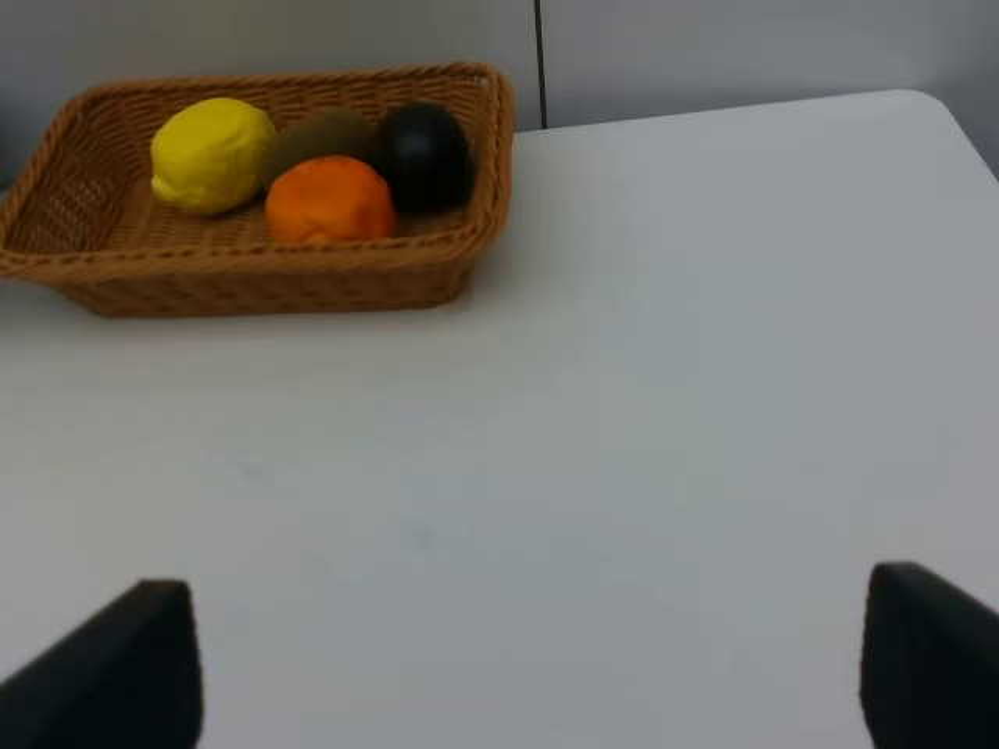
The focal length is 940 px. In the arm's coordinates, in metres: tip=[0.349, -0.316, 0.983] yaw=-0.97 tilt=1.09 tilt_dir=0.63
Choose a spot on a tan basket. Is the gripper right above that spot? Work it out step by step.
Tan basket: pixel (267, 273)
Where the gripper would land: below the picture
Error right in the picture ≈ -0.140 m
Error up in the picture ≈ 0.312 m
Picture right, in the arm's axes = (cos(yaw), sin(yaw)) = (cos(-0.97), sin(-0.97)) = (0.565, -0.825)
Picture up, in the arm's axes = (-sin(yaw), cos(yaw)) = (0.825, 0.565)
Move = error right * picture right + error up * picture up = -0.140 * (0.565, -0.825) + 0.312 * (0.825, 0.565) = (0.178, 0.292) m
New position = tip + move = (0.349, -0.316) + (0.178, 0.292) = (0.527, -0.024) m
Length of the move = sqrt(0.178^2 + 0.292^2) = 0.342 m
Lined up (within 0.02 m)? 0.342 >= 0.02, so no
